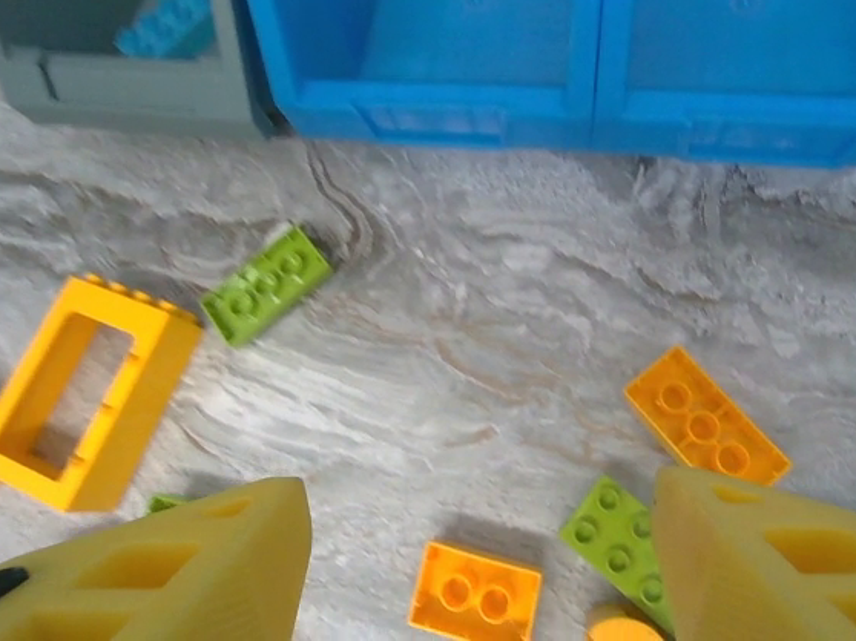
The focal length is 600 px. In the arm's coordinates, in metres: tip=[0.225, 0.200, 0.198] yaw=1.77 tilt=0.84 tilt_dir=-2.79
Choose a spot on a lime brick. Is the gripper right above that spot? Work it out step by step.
Lime brick: at (266, 284)
Where the gripper would land: (553, 508)
Error right in the image ≈ -0.138 m
Error up in the image ≈ 0.110 m
Image right, in the arm's axes = (cos(yaw), sin(yaw)) = (cos(1.77), sin(1.77)) = (-0.198, 0.980)
Image up, in the arm's axes = (-sin(yaw), cos(yaw)) = (-0.980, -0.198)
Move = error right × image right + error up × image up = -0.138 × (-0.198, 0.980) + 0.110 × (-0.980, -0.198) = (-0.080, -0.157) m
Goal = tip + move = (0.225, 0.200) + (-0.080, -0.157) = (0.145, 0.043) m
Length of the move = √((-0.080)² + (-0.157)²) = 0.176 m
Lined up (within 0.02 m)? 0.176 ≥ 0.02, so no
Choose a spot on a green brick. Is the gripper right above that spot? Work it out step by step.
Green brick: at (617, 532)
Where the gripper would land: (553, 508)
Error right in the image ≈ 0.027 m
Error up in the image ≈ -0.009 m
Image right, in the arm's axes = (cos(yaw), sin(yaw)) = (cos(1.77), sin(1.77)) = (-0.198, 0.980)
Image up, in the arm's axes = (-sin(yaw), cos(yaw)) = (-0.980, -0.198)
Move = error right × image right + error up × image up = 0.027 × (-0.198, 0.980) + (-0.009) × (-0.980, -0.198) = (0.003, 0.028) m
Goal = tip + move = (0.225, 0.200) + (0.003, 0.028) = (0.228, 0.228) m
Length of the move = √(0.003² + 0.028²) = 0.028 m
Lined up (within 0.02 m)? 0.028 ≥ 0.02, so no
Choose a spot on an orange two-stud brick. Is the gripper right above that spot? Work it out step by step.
Orange two-stud brick: at (474, 595)
Where the gripper would land: (553, 508)
Error right in the image ≈ -0.032 m
Error up in the image ≈ -0.031 m
Image right, in the arm's axes = (cos(yaw), sin(yaw)) = (cos(1.77), sin(1.77)) = (-0.198, 0.980)
Image up, in the arm's axes = (-sin(yaw), cos(yaw)) = (-0.980, -0.198)
Move = error right × image right + error up × image up = -0.032 × (-0.198, 0.980) + (-0.031) × (-0.980, -0.198) = (0.037, -0.025) m
Goal = tip + move = (0.225, 0.200) + (0.037, -0.025) = (0.262, 0.175) m
Length of the move = √(0.037² + (-0.025)²) = 0.045 m
Lined up (within 0.02 m)? 0.045 ≥ 0.02, so no
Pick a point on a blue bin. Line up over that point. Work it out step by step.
Blue bin: at (594, 28)
Where the gripper would land: (553, 508)
Error right in the image ≈ 0.035 m
Error up in the image ≈ 0.175 m
Image right, in the arm's axes = (cos(yaw), sin(yaw)) = (cos(1.77), sin(1.77)) = (-0.198, 0.980)
Image up, in the arm's axes = (-sin(yaw), cos(yaw)) = (-0.980, -0.198)
Move = error right × image right + error up × image up = 0.035 × (-0.198, 0.980) + 0.175 × (-0.980, -0.198) = (-0.178, 0.000) m
Goal = tip + move = (0.225, 0.200) + (-0.178, 0.000) = (0.047, 0.200) m
Length of the move = √((-0.178)² + 0.000²) = 0.178 m
Lined up before the move (within 0.02 m)? 0.178 ≥ 0.02, so no
